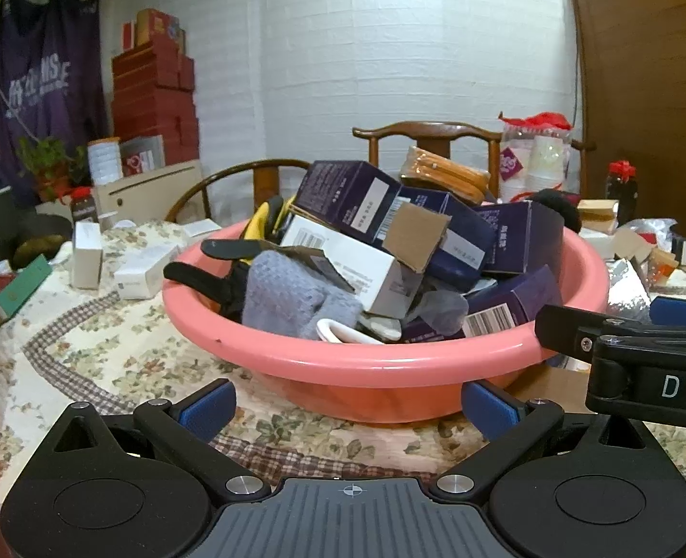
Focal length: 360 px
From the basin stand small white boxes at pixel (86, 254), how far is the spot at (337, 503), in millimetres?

507

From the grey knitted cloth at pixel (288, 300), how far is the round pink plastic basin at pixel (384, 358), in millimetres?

84

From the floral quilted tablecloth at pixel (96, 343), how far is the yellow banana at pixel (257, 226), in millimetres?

241

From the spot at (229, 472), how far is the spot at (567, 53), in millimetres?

1769

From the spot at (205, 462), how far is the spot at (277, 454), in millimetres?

161

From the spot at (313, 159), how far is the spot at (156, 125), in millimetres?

674

